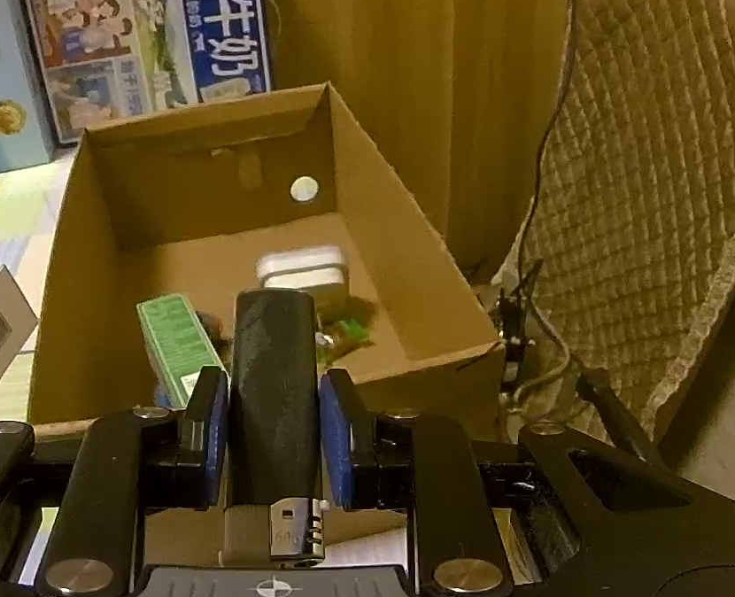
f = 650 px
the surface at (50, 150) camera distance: 72.4 centimetres.
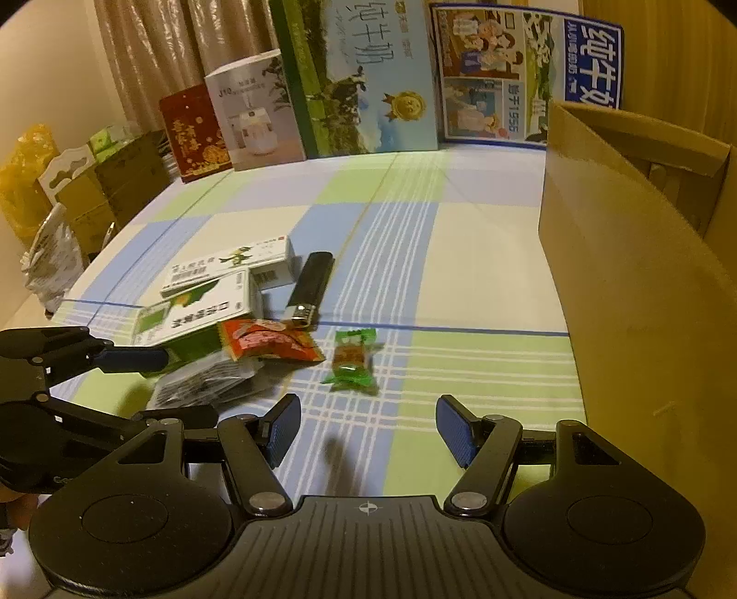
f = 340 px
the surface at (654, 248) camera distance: 9.3 centimetres.
